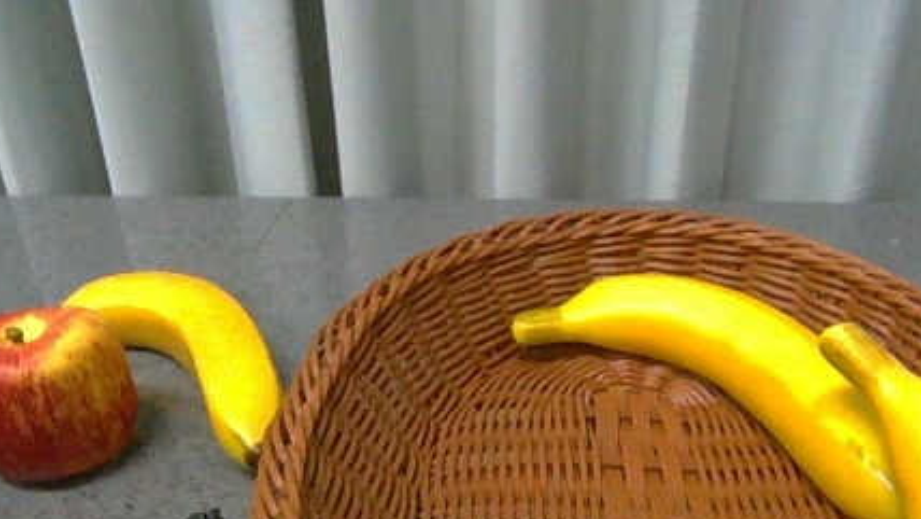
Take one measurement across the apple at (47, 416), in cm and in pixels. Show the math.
Actual size: about 7.1 cm
Edge pixels: (12, 310), (67, 476)
Size in pixels = sqrt((67 - 12)^2 + (476 - 310)^2) = 175 px
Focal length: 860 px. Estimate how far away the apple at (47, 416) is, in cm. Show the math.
Distance = focal length * actual size / size in pixels = 860 * 7.1 / 175 = 34.9 cm
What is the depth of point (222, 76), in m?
0.626
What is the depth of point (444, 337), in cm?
38.0
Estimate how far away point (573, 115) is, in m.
0.637
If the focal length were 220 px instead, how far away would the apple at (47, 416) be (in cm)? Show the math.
Distance = focal length * actual size / size in pixels = 220 * 7.1 / 175 = 8.9 cm
